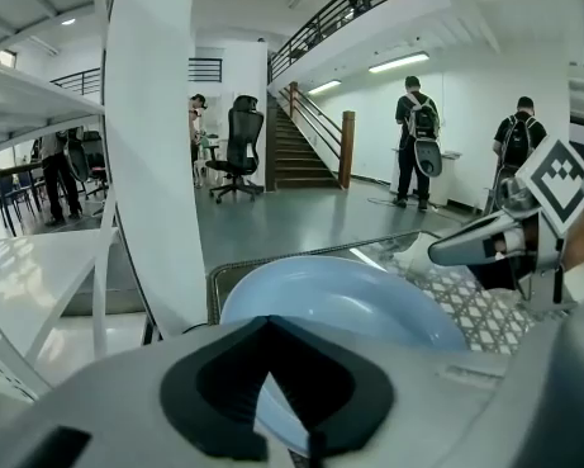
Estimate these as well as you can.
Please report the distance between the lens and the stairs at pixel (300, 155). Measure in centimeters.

343.2

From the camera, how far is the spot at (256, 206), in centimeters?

200.5

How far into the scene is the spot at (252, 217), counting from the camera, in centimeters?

171.0

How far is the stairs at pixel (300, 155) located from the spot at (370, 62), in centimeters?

247.7

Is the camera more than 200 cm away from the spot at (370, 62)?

yes

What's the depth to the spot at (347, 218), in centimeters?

187.2

